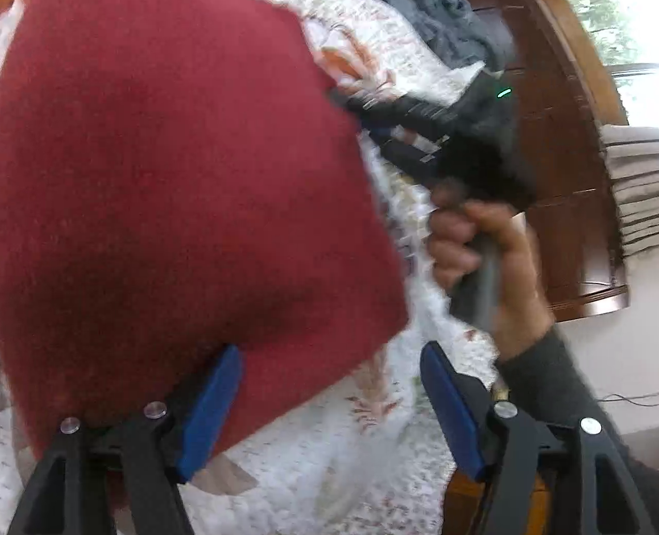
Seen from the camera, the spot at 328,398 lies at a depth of 20.0 cm.
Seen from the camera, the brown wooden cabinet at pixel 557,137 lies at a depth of 91.2 cm.
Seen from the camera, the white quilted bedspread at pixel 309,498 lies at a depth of 16.7 cm.
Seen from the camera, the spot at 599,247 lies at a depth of 90.4 cm.
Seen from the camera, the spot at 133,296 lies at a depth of 9.9 cm.
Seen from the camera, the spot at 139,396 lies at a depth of 9.6 cm.
